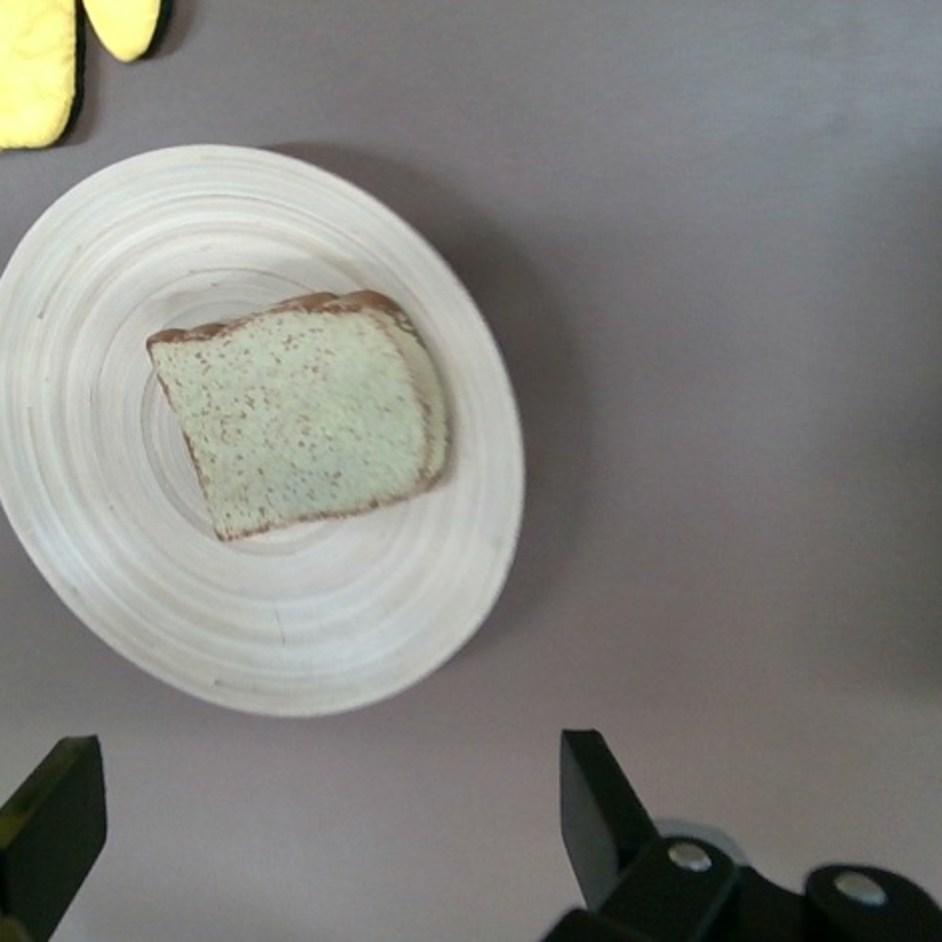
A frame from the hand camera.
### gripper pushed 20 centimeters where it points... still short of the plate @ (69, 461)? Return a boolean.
true

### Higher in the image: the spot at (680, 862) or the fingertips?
In the image, the fingertips appear higher than the spot at (680, 862).

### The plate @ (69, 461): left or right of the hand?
Easy: left.

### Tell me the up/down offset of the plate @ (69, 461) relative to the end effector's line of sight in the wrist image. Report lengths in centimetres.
About 2.9 centimeters up.

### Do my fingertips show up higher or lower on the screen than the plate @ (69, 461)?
In the image, the fingertips appear lower than the plate @ (69, 461).

